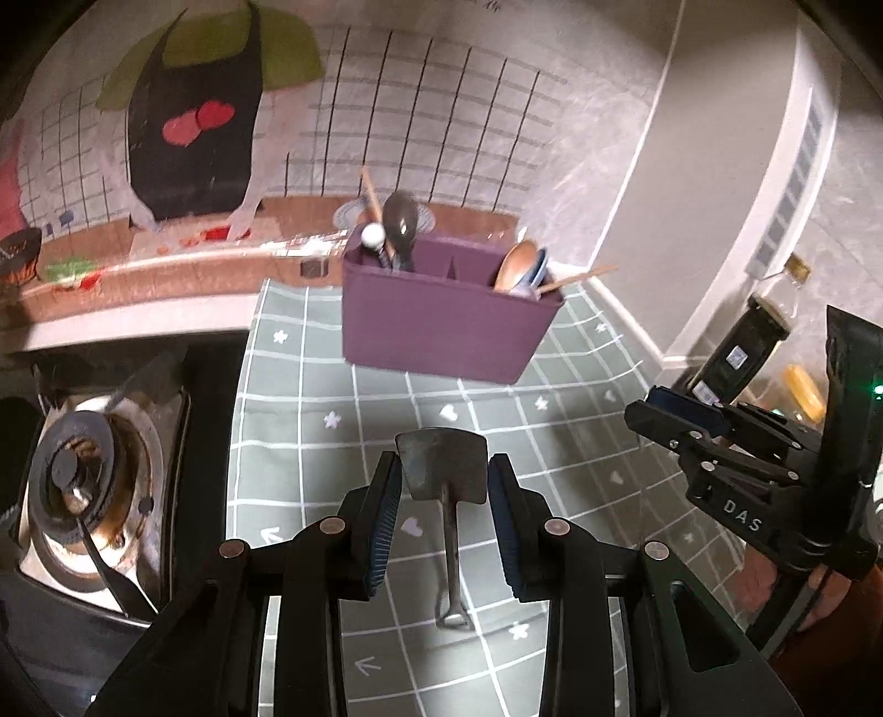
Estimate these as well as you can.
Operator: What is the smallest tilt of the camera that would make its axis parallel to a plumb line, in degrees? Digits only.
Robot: 48
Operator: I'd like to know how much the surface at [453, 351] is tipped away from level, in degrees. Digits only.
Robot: 88
